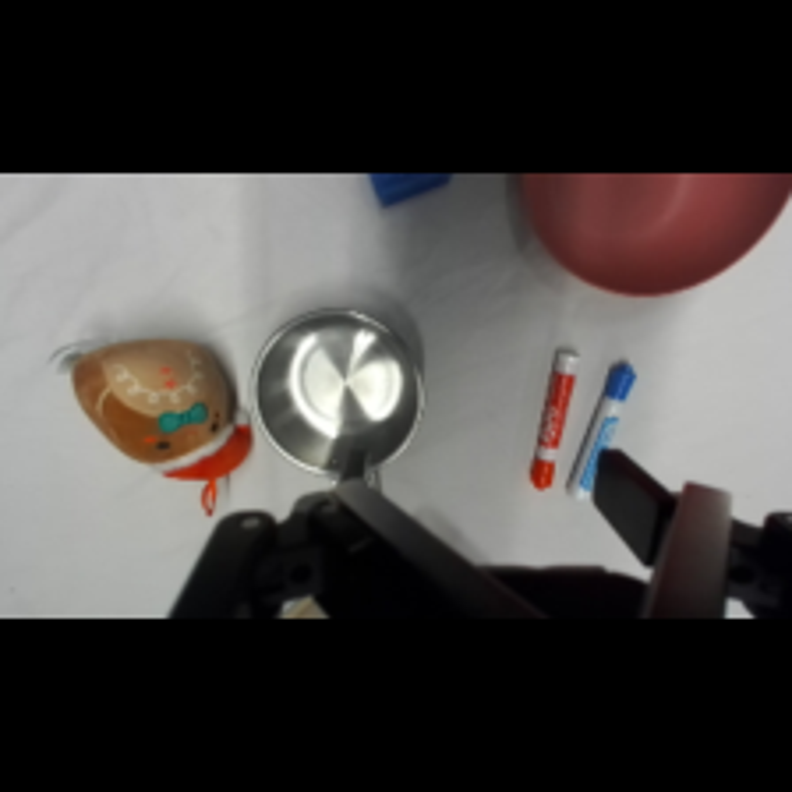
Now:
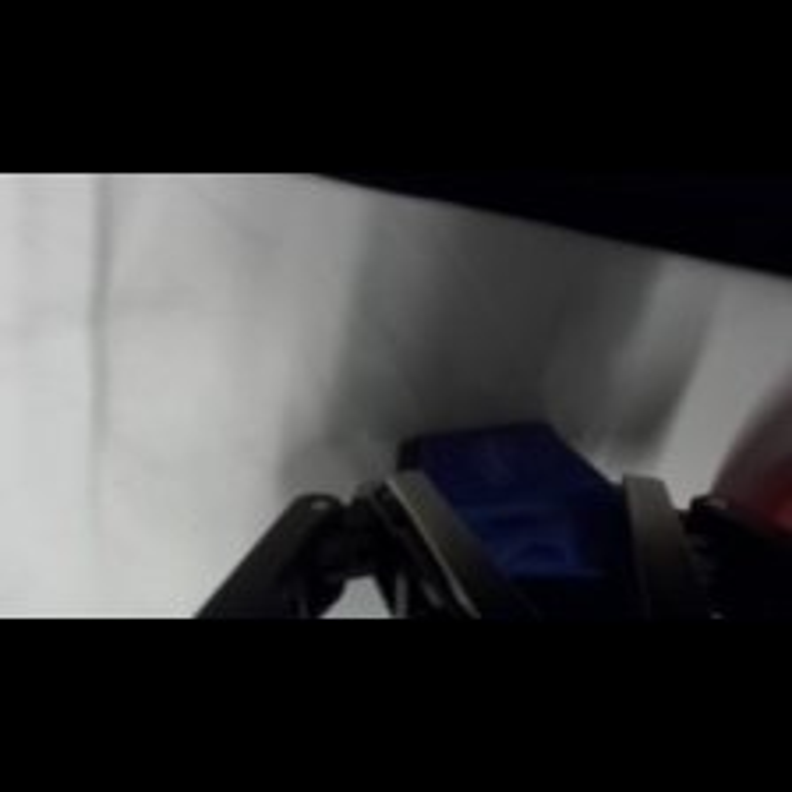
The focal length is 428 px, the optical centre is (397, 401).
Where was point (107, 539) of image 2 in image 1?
[208, 223]
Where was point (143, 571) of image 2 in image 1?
[227, 240]
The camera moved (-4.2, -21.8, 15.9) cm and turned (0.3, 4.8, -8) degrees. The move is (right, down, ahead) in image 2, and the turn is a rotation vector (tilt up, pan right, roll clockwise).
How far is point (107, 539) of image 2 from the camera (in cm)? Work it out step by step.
Match in image 1: (208, 223)
Lens distortion: small
Without the rotation = (208, 223) rotated by (-0.3, -4.8, 8) degrees = (192, 191)
Shift in y = 191 - 539 = -348 px
Pixels from centre = 191 - 401 = -210 px
Depth = (focal length · move down - pixels from centre · move ahead) / shift = (428 · (-21.8) - (-210) · 15.9) / (-348) = (-9330.4 - (-3339)) / (-348) = -5991.4 / (-348) = 17.2 cm
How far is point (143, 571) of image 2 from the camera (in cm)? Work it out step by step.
Match in image 1: (227, 240)
Lens distortion: small
Without the rotation = (227, 240) rotated by (-0.3, -4.8, 8) degrees = (210, 212)
Shift in y = 212 - 571 = -359 px
Pixels from centre = 212 - 401 = -189 px
Depth = (focal length · move down - pixels from centre · move ahead) / shift = (428 · (-21.8) - (-189) · 15.9) / (-359) = (-9330.4 - (-3005.1)) / (-359) = -6325.3 / (-359) = 17.6 cm
